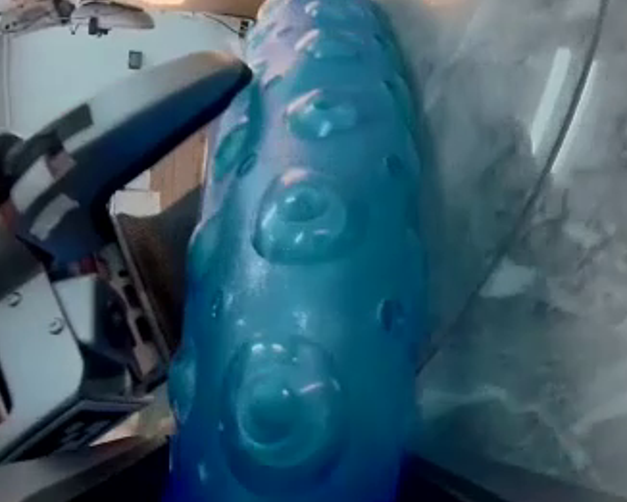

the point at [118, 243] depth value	12.4 centimetres
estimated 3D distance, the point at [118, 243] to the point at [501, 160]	16.0 centimetres
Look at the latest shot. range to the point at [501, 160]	8.9 centimetres
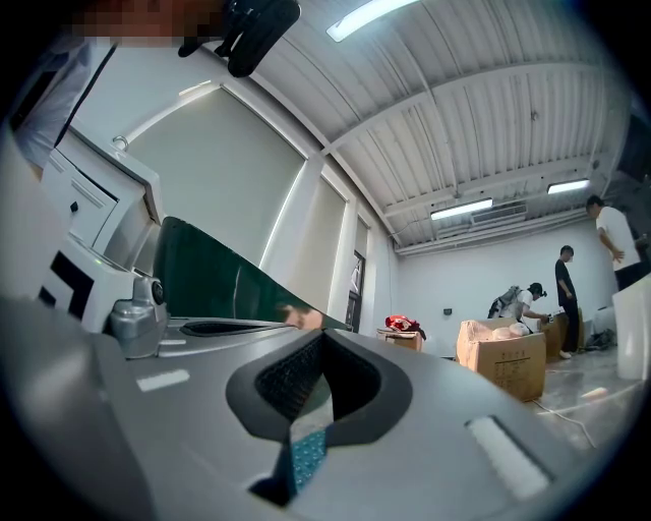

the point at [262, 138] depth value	161.7 centimetres
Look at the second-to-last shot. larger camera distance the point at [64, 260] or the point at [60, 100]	The point at [60, 100]
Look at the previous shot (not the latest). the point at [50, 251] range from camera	9.6 centimetres
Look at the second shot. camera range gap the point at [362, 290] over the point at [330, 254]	54.0 centimetres
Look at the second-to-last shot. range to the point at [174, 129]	11.3 centimetres
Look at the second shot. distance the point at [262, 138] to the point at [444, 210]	306.2 centimetres
